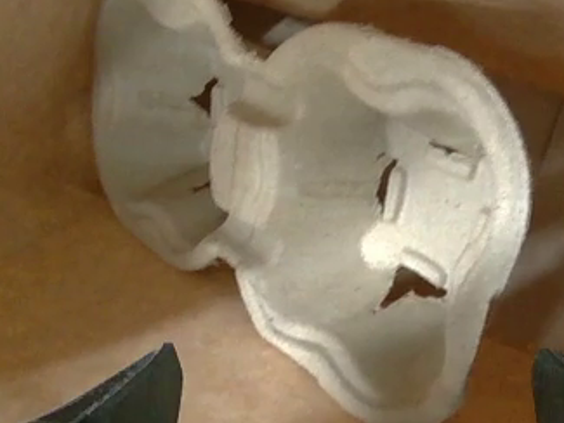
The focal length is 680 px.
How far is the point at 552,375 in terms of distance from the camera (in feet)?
0.421

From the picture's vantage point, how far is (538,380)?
0.139m

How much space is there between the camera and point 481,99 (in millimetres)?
173

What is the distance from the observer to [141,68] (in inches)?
10.25

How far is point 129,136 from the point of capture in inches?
10.65

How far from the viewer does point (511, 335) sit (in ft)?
0.979

